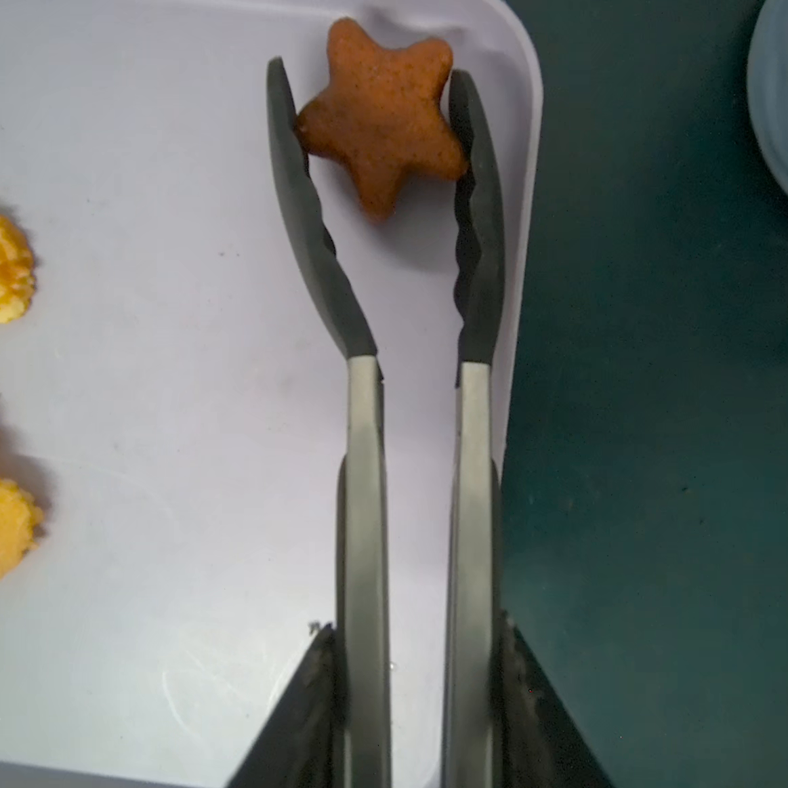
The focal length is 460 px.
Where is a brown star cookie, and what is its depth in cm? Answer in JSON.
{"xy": [381, 119], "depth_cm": 13.4}
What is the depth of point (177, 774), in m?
0.163
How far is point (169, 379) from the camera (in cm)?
15.8
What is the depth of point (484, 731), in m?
0.070
